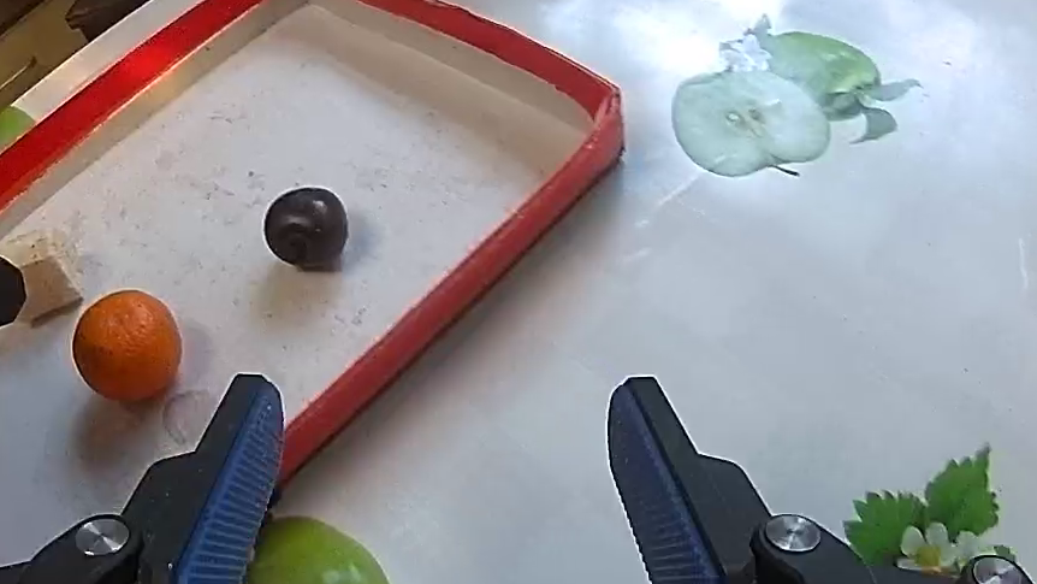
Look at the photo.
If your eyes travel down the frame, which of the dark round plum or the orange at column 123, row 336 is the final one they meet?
The orange.
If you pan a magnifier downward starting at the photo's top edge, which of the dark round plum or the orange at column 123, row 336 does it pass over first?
The dark round plum.
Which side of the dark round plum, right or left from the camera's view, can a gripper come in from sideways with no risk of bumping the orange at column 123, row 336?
Right.
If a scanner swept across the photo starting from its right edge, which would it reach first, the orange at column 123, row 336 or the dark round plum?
The dark round plum.
